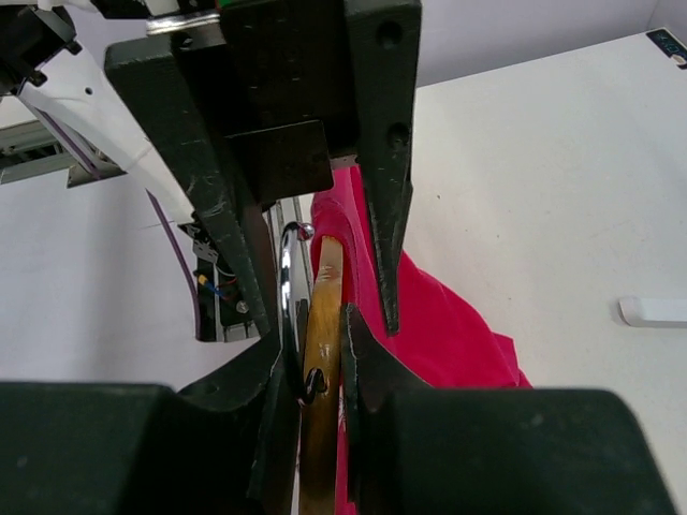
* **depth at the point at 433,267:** 0.572 m
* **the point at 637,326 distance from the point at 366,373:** 0.536 m
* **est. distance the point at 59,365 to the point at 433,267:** 0.538 m
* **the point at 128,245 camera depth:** 0.675 m
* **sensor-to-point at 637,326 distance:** 0.492 m
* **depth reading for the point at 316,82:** 0.151 m
